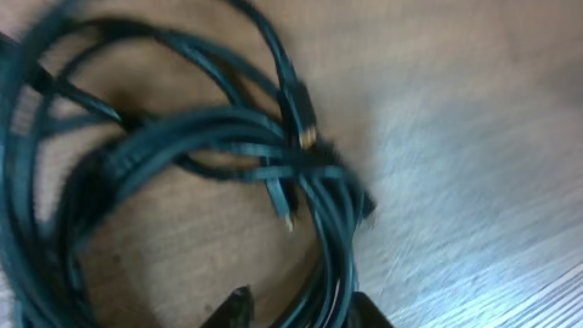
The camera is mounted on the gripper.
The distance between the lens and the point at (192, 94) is 16.5 centimeters.
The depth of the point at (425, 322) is 19.3 centimeters.
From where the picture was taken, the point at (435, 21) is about 20.7 centimeters away.
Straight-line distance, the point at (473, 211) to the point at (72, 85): 19.5 centimeters.
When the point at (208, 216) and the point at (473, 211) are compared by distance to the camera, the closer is the point at (208, 216).
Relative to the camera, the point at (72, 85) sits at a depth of 14.4 centimeters.
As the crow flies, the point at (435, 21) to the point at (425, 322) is 15.6 centimeters.
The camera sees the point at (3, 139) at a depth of 11.2 centimeters.
